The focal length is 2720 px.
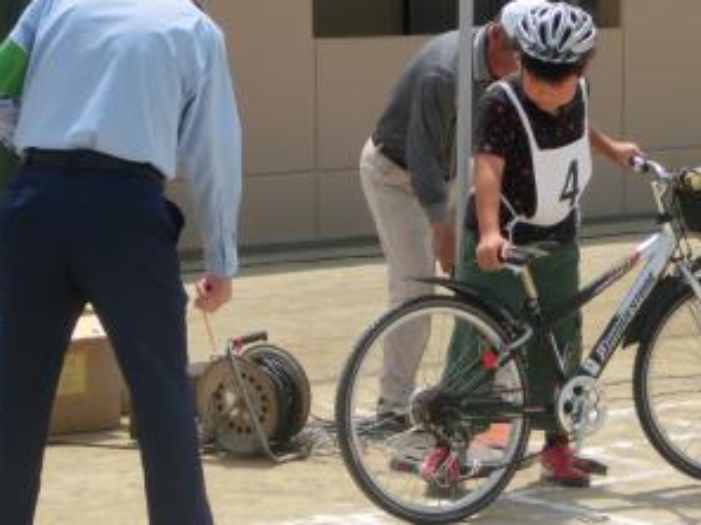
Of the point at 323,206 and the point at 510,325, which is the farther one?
the point at 323,206

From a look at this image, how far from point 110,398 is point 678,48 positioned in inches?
305

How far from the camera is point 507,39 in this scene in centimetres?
862

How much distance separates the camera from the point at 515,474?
8522 millimetres

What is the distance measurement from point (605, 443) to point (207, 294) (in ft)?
8.69

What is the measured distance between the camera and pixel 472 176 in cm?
852

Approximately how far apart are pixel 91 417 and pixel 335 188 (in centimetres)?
580

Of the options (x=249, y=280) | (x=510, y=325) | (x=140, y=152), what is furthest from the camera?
(x=249, y=280)

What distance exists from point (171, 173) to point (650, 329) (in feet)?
7.02

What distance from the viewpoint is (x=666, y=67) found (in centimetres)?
1653

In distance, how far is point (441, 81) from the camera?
893 cm

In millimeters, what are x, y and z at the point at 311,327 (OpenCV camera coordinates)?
(-174, 290, 12105)

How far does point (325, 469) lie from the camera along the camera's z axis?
352 inches

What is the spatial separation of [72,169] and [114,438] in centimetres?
287

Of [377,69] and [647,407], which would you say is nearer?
[647,407]

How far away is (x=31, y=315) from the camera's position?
6.86 m

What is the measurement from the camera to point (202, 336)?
11.8 meters

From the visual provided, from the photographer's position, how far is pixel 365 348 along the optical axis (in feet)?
26.2

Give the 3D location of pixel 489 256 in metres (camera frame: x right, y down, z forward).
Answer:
(0.41, -0.02, 8.11)

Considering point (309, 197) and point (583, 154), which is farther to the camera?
point (309, 197)

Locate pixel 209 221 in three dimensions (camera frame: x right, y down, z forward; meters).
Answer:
(-0.36, -0.10, 6.87)

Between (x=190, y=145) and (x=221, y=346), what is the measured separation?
4561 mm

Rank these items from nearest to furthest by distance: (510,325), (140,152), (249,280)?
(140,152)
(510,325)
(249,280)
